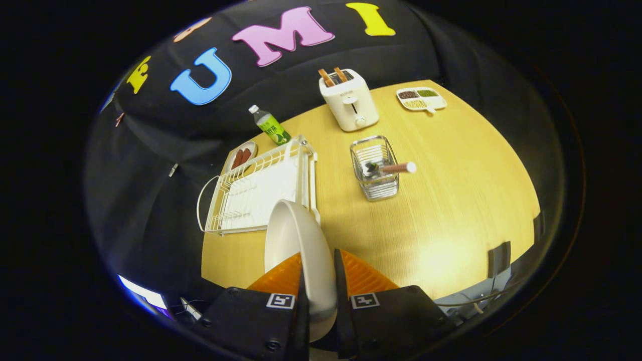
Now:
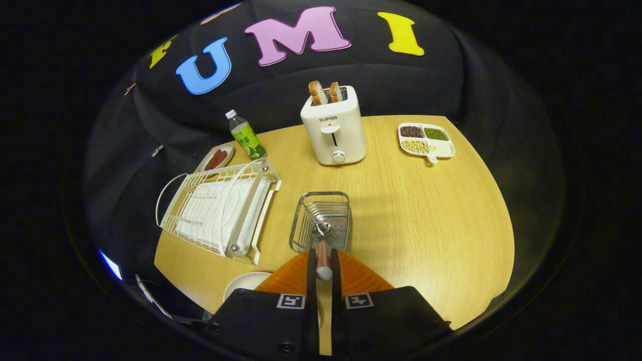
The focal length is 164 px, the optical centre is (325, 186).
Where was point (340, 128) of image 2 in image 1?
[357, 98]
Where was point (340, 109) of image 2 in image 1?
[352, 84]
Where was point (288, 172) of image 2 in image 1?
[319, 145]
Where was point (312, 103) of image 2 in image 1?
[326, 85]
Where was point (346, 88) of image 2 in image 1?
[346, 71]
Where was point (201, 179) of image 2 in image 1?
[234, 177]
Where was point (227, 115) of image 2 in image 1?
[251, 110]
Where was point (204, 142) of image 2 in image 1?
[219, 149]
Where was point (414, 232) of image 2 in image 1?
[440, 163]
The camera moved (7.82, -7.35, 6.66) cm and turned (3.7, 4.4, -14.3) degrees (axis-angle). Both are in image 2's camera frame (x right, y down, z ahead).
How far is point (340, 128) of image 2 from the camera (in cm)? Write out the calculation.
In image 1: (357, 98)
Lens distortion: too large to triangulate
Depth by eye ≈ 31.2 cm
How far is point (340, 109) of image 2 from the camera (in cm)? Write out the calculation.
In image 1: (352, 84)
Lens distortion: too large to triangulate
Depth by eye ≈ 28.6 cm
